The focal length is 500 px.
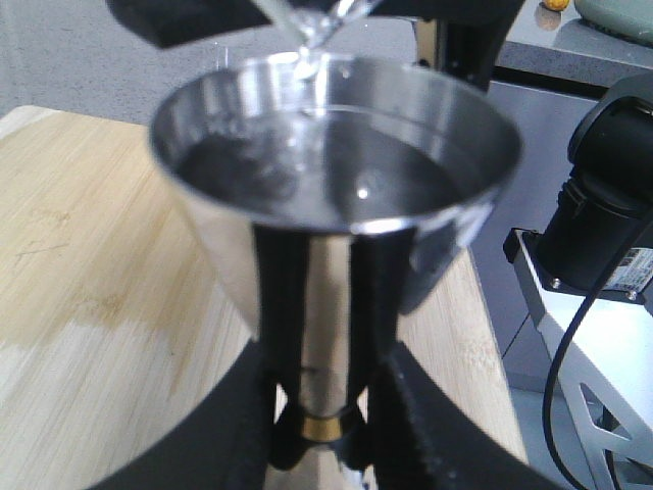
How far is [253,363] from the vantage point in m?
0.095

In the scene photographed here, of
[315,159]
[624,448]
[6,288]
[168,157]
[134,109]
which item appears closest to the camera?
[168,157]

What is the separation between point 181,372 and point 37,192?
0.439 feet

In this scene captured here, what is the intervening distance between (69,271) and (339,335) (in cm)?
18.7

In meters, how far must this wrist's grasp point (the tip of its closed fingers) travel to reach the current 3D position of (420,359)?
0.104

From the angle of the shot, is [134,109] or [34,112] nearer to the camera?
[34,112]

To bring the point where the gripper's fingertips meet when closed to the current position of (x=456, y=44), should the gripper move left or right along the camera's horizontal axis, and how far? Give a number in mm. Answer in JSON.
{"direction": "right", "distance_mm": 35}

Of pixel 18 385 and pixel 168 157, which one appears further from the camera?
pixel 18 385

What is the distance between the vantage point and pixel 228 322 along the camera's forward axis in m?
0.209

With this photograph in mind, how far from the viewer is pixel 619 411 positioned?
0.404m

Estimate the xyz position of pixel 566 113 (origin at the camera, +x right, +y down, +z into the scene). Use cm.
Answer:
(37.5, -17.3, 79.5)

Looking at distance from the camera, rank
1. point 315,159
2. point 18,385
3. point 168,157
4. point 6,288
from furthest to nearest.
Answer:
point 6,288, point 18,385, point 315,159, point 168,157

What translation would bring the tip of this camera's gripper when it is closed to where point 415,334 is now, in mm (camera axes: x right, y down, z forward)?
(39, 15, 104)

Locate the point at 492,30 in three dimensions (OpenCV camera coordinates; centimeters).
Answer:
(4.3, -5.0, 13.2)

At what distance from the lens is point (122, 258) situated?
22.8 cm

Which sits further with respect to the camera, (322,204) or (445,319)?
(445,319)

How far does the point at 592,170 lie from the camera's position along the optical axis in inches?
15.81

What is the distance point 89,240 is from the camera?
9.21 inches

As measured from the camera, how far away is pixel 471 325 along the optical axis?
231mm

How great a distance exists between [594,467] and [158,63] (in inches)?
20.52

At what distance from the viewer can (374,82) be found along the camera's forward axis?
3.66 inches

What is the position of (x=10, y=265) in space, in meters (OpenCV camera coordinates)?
(-0.133, 0.018, 0.214)

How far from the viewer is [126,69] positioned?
1.412ft

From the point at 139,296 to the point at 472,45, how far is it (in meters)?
0.161

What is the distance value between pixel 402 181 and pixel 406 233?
1.57 inches

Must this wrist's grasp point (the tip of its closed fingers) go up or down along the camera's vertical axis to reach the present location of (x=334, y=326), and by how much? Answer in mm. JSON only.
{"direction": "up", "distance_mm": 20}
